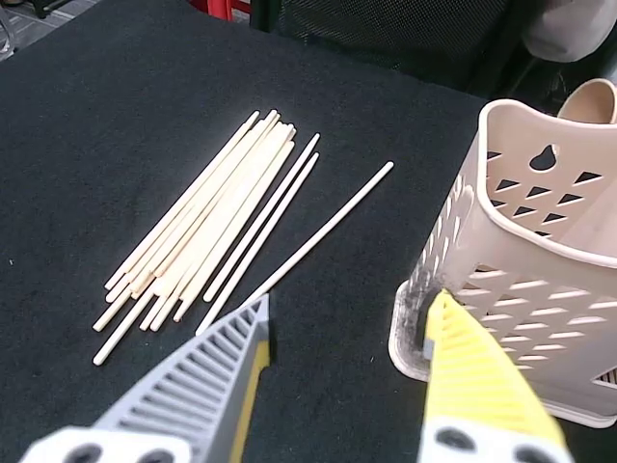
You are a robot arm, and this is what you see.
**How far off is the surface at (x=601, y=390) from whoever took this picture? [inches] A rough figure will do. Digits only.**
9

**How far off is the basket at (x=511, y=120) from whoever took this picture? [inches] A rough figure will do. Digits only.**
7

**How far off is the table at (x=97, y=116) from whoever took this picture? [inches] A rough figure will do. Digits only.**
16

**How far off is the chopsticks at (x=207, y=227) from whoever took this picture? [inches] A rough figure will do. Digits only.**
13

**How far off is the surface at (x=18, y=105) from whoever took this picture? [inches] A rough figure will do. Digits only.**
16

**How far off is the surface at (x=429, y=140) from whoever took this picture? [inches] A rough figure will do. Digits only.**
16

